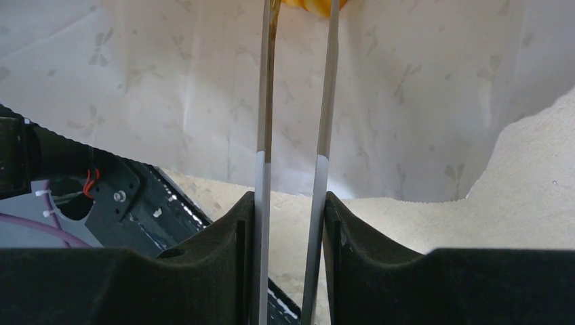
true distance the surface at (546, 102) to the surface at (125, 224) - 42 cm
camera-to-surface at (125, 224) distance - 35 cm
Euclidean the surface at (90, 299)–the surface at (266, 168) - 10 cm
